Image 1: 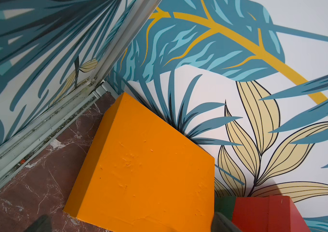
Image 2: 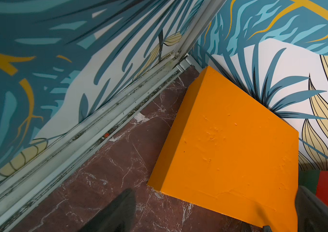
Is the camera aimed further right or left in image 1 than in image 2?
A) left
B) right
B)
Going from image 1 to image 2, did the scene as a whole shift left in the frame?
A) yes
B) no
B)
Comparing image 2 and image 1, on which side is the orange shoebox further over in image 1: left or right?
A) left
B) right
A)
